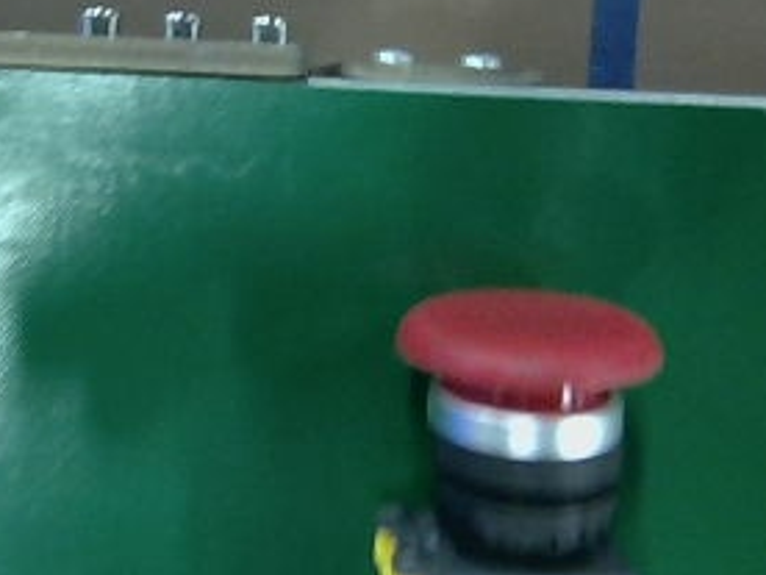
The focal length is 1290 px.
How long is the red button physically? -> 4.2 cm
